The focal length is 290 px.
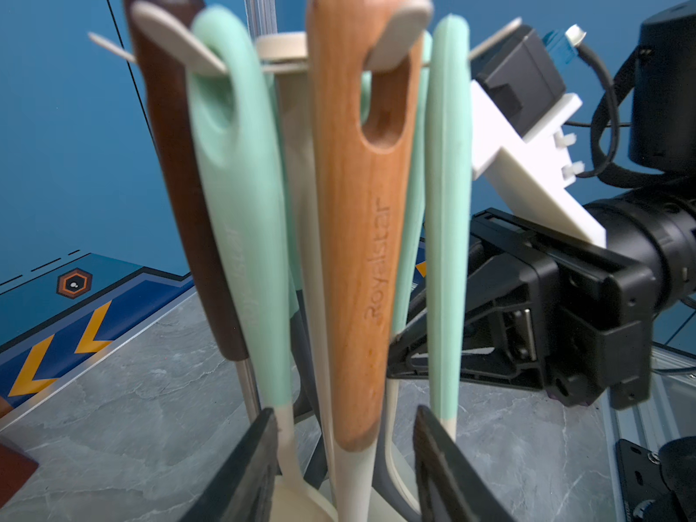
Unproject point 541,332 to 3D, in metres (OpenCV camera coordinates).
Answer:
(0.088, 0.031, 0.134)

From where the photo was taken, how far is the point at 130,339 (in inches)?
20.39

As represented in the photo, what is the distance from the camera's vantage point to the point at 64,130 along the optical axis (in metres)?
0.396

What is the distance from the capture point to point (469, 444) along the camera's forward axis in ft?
1.293

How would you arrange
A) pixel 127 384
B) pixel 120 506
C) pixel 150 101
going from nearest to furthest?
pixel 150 101, pixel 120 506, pixel 127 384

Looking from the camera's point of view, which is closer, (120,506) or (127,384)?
(120,506)

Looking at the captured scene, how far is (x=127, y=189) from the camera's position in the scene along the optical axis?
0.484m

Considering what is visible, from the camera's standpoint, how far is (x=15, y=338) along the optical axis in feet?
1.362

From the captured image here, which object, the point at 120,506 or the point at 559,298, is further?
the point at 120,506

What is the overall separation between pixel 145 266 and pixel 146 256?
0.057 ft

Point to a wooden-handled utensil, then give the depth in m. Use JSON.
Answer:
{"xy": [359, 226], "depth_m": 0.063}

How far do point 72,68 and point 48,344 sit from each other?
0.379m

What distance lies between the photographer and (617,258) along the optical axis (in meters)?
0.113

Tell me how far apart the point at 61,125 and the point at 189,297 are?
12.80 inches

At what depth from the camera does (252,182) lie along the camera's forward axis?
2.73 inches

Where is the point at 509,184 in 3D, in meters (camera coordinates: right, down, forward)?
(0.075, -0.033, 0.135)

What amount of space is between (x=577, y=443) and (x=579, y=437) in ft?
0.036

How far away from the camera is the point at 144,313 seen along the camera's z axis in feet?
1.867
